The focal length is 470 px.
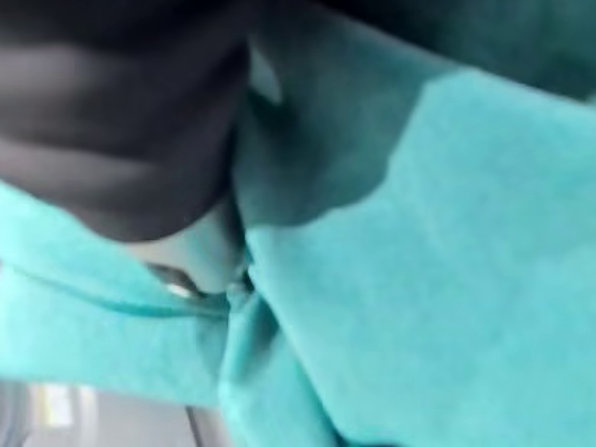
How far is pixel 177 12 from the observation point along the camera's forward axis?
6.7 centimetres

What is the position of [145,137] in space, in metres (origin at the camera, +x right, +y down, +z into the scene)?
(-0.025, -0.014, 0.082)

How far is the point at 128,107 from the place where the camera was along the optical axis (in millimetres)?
74

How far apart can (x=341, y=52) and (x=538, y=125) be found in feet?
0.12

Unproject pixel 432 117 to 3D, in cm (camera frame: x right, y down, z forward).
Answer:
(2.3, -1.8, 7.9)

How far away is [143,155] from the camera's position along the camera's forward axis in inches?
3.37

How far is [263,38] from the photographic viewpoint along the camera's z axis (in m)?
0.09

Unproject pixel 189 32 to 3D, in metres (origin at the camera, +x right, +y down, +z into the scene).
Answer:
(-0.015, -0.027, 0.070)

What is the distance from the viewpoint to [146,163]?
87mm

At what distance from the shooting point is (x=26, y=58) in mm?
66

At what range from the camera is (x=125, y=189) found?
9.0cm

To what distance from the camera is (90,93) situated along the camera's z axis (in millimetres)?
70

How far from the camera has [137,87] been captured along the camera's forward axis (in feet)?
0.23
